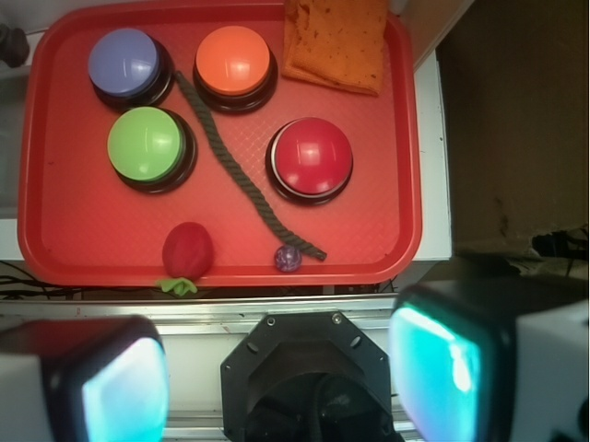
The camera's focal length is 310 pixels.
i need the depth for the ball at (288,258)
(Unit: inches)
11.2 in
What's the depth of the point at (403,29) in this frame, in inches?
12.2 in
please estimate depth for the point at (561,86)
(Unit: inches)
8.9 in
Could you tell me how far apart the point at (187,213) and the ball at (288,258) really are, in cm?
11.0 cm
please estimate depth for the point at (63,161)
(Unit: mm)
305 mm
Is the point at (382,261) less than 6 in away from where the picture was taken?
No
